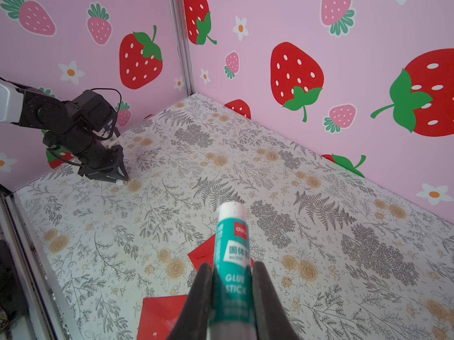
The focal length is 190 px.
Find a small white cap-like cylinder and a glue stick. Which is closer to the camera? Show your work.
Small white cap-like cylinder: pixel (231, 209), depth ≈ 11.0 cm
Glue stick: pixel (233, 308), depth ≈ 6.8 cm
Compare the depths: 6.8 < 11.0
Closer to the camera: glue stick
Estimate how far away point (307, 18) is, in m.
0.454
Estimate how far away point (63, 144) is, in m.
0.381
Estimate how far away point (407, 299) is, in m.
0.369
